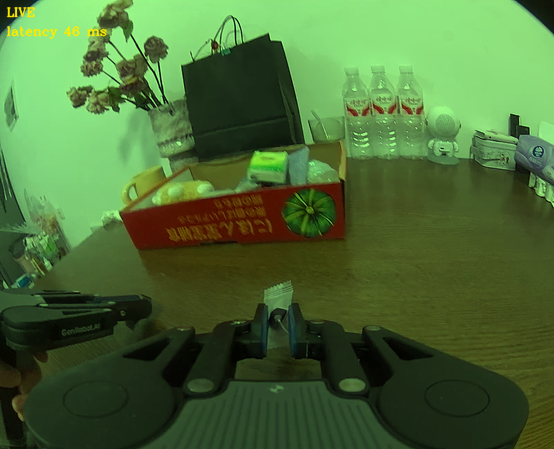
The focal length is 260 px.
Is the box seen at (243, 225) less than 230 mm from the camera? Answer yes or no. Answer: no
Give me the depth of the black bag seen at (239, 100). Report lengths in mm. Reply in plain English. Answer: Roughly 507 mm.
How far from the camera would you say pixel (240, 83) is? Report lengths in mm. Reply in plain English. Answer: The depth is 482 mm.
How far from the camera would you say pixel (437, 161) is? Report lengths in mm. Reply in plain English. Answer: 480 mm, roughly.
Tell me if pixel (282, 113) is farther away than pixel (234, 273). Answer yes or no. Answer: yes
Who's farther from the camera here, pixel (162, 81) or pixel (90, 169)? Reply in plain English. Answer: Pixel (90, 169) is further.
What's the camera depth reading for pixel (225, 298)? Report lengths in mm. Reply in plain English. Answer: Depth: 244 mm.
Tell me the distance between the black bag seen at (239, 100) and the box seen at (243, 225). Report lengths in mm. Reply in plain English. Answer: Just about 369 mm.
